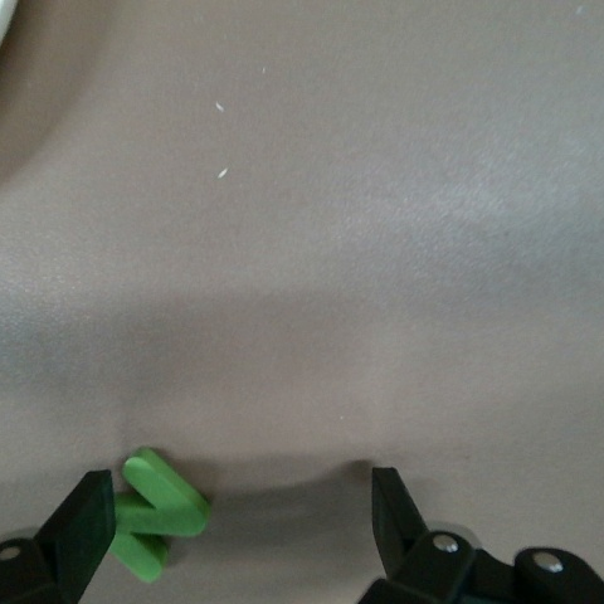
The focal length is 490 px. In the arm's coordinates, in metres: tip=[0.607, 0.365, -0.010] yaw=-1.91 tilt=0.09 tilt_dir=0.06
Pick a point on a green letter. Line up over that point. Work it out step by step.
Green letter: pixel (155, 514)
Where the gripper would land: (242, 481)
Error right in the picture ≈ -0.026 m
Error up in the picture ≈ -0.006 m
Picture right, in the arm's axes = (cos(yaw), sin(yaw)) = (cos(-1.91), sin(-1.91)) = (-0.333, -0.943)
Picture up, in the arm's axes = (-sin(yaw), cos(yaw)) = (0.943, -0.333)
Move = error right * picture right + error up * picture up = -0.026 * (-0.333, -0.943) + (-0.006) * (0.943, -0.333) = (0.003, 0.027) m
Target = tip + move = (0.607, 0.365) + (0.003, 0.027) = (0.610, 0.392) m
Distance to move = sqrt(0.003^2 + 0.027^2) = 0.027 m
Lined up before moving (within 0.02 m)? 0.027 >= 0.02, so no
